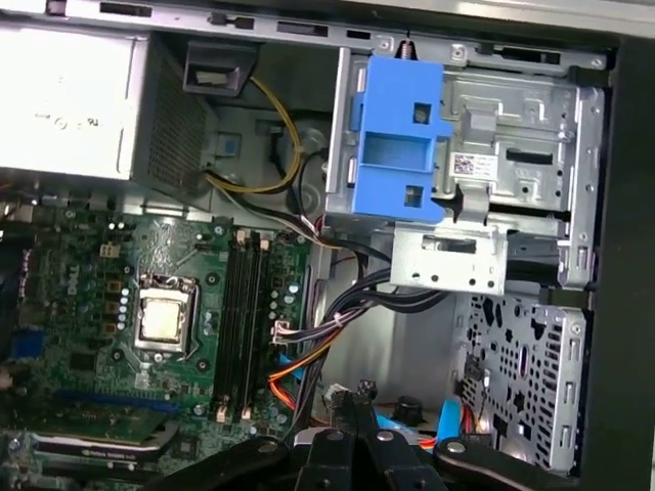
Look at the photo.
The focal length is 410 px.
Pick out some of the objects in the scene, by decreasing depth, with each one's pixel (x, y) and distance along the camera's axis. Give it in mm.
1. green computer motherboard: [141, 351], 350 mm
2. silver computer processor: [165, 313], 347 mm
3. black memory module slot: [241, 336], 345 mm
4. yellow cable: [284, 114], 301 mm
5. perforated metal bracket: [531, 352], 254 mm
6. silver power supply unit: [83, 109], 215 mm
7. perforated metal bracket: [463, 256], 211 mm
8. blue plastic drive bracket: [400, 125], 204 mm

